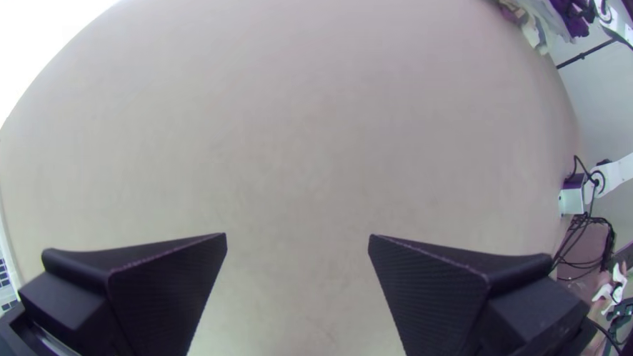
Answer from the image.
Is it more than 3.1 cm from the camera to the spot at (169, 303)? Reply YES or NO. YES
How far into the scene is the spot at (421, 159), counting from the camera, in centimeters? ~25.1 cm
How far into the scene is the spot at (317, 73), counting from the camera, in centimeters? ~24.0 cm
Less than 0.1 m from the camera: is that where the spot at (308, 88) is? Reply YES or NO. NO
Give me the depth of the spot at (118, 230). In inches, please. ~7.6 in
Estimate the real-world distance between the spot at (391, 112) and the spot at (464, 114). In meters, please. ~0.113 m
